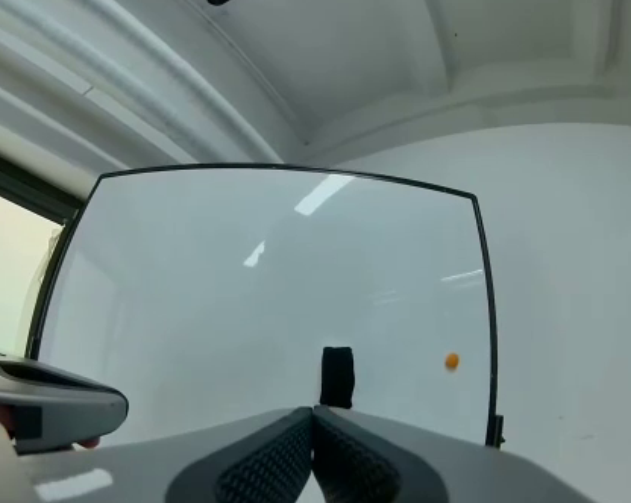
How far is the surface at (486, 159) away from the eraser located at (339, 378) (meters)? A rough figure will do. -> 1.32
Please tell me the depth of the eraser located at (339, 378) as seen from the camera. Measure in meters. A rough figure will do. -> 0.36
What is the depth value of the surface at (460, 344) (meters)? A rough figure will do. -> 0.41
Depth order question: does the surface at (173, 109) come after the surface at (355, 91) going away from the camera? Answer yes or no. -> no
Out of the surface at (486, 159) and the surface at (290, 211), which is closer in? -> surface at (290, 211)
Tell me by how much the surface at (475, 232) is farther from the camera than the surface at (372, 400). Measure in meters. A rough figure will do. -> 0.18
